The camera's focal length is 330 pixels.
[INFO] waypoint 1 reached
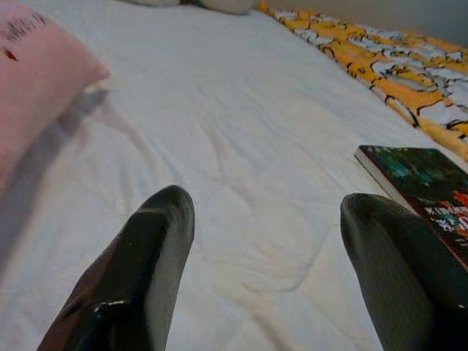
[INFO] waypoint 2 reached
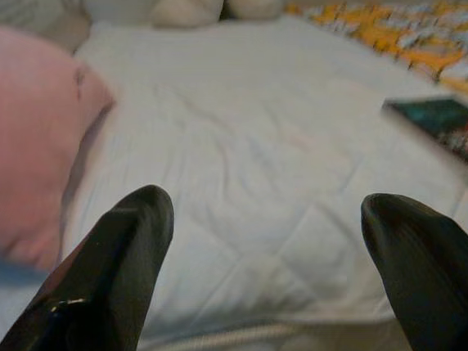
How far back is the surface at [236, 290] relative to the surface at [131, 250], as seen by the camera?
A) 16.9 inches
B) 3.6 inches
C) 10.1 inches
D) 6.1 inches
C)
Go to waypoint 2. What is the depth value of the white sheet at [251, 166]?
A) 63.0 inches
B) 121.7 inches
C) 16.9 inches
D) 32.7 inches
C)
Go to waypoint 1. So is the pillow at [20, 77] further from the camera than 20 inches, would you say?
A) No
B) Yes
A)
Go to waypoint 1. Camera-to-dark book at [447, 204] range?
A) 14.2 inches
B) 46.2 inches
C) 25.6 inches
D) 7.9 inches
A)
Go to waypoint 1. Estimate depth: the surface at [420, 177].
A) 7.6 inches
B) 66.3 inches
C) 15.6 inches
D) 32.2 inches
C)
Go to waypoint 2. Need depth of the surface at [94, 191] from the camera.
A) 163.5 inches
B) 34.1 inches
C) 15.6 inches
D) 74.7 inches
C)
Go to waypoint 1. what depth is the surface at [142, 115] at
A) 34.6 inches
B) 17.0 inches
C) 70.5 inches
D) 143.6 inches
B)
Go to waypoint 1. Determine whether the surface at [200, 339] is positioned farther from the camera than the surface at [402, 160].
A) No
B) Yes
A)
